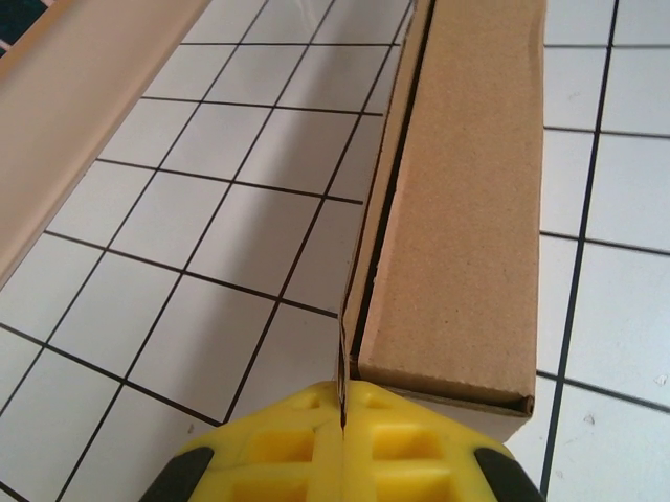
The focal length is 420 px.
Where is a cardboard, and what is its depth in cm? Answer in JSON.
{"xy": [438, 316], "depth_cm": 12.2}
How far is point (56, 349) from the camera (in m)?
0.361
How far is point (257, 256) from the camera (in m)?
0.352
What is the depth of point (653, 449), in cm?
22.1
